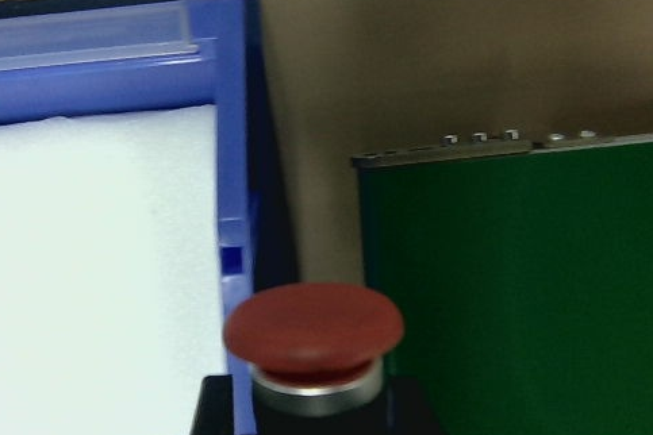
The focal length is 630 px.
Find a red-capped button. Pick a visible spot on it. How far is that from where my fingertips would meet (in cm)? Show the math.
Where the fingertips would meet: pixel (318, 412), depth ≈ 16.0 cm
Red-capped button: pixel (315, 333), depth ≈ 14.1 cm
Forward = object depth − fingertip depth = 14.1 − 16.0 = -1.9 cm
Right of the fingertips ≈ -0.2 cm
Down from the fingertips ≈ -2.5 cm
Straight-line distance = √(forward² + right² + down²) = √((-1.9)² + (-0.2)² + (-2.5)²) = 3.1 cm
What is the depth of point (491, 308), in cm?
30.7
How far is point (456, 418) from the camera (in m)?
0.314
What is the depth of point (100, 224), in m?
0.339
